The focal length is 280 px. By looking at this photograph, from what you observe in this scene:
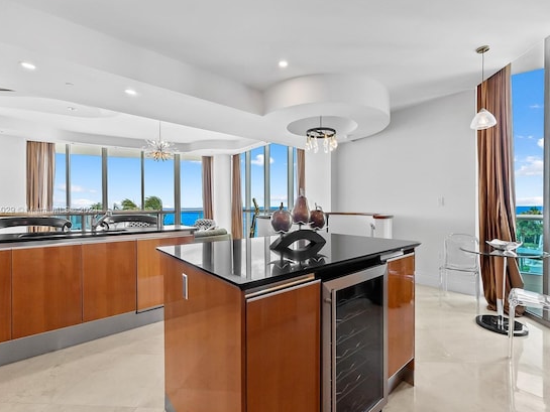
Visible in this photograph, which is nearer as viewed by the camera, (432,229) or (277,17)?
(277,17)

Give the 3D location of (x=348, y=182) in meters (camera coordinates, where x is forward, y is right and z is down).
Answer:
(5.47, 1.46, -0.45)

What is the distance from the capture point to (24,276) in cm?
232

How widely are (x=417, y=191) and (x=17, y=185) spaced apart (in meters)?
8.06

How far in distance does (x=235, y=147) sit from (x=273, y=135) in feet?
9.96

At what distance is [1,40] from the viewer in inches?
87.5

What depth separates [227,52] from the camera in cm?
293

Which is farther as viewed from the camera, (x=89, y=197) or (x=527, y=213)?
(x=89, y=197)

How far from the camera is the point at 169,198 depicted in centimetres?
896

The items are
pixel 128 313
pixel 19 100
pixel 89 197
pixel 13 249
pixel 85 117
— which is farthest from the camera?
pixel 89 197

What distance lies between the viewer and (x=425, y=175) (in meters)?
4.19

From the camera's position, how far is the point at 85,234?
266cm

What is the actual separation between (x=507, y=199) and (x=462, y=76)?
1552 mm

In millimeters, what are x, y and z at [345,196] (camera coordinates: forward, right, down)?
(5532, 1413, -176)

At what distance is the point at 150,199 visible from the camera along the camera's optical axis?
8.63 metres

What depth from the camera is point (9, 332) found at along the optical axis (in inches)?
89.5

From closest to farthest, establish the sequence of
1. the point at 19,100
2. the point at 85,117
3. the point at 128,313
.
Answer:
the point at 128,313, the point at 19,100, the point at 85,117

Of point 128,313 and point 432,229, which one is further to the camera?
point 432,229

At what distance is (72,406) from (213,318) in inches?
54.6

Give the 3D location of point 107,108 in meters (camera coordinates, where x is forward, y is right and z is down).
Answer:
(3.70, -2.08, -1.22)

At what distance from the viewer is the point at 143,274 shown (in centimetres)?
290

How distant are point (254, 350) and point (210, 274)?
12.6 inches

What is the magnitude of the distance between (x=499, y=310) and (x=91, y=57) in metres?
4.53
